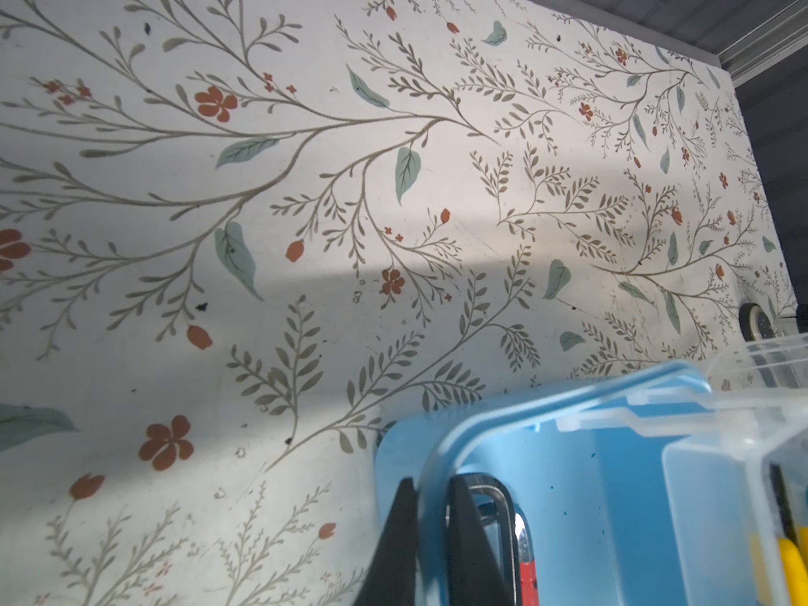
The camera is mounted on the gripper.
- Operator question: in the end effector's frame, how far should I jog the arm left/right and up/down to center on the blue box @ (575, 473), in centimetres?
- right 8.5 cm, then down 8.2 cm
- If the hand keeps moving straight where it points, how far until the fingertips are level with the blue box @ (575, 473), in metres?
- 0.072 m
